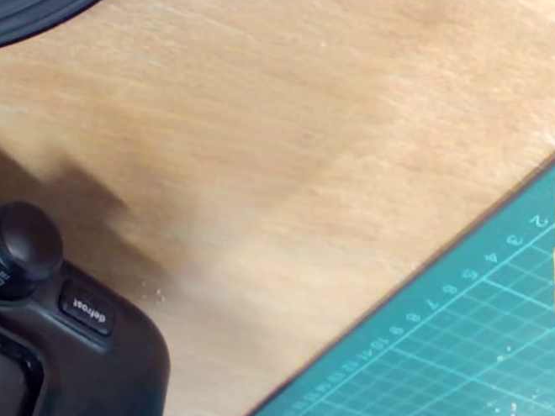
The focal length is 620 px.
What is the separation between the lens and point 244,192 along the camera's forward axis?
297 millimetres

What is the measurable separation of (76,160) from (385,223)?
14.9cm

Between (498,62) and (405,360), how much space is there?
0.637 feet

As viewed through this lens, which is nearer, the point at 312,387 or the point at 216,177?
the point at 216,177

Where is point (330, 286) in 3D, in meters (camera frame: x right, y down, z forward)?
(0.029, 0.043, 0.341)

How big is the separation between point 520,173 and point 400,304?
0.097m

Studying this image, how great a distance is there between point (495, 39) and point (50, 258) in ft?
0.618

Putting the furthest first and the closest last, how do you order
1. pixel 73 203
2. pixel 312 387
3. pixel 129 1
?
pixel 312 387
pixel 73 203
pixel 129 1

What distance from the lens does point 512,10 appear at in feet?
0.777

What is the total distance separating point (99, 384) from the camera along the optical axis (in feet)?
0.872

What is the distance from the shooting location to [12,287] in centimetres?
24.0

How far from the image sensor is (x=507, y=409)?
411 mm

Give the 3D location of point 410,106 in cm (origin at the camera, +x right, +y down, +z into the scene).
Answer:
(5.3, -4.0, 26.3)

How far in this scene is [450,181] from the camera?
28.9 centimetres

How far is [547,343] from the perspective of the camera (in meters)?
0.361

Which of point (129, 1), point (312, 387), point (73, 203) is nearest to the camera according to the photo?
point (129, 1)

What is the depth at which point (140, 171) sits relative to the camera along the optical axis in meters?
0.290

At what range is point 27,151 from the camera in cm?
28.4

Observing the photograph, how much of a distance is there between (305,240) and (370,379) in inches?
5.02

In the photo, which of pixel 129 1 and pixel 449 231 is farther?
pixel 449 231

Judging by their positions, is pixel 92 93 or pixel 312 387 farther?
pixel 312 387

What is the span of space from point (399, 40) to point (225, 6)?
6.5 cm

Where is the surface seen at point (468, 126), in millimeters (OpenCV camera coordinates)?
(77, -33, 270)
